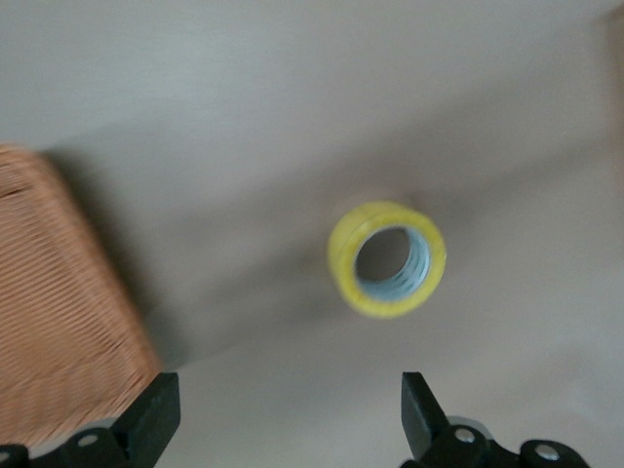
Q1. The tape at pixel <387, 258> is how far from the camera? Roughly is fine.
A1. 40 cm

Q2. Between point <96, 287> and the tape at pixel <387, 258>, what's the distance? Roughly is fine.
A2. 27 cm

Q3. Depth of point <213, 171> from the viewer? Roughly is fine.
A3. 35 cm

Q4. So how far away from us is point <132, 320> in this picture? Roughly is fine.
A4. 31 cm

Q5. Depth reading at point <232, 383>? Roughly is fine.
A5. 41 cm

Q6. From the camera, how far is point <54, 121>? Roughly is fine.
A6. 32 cm

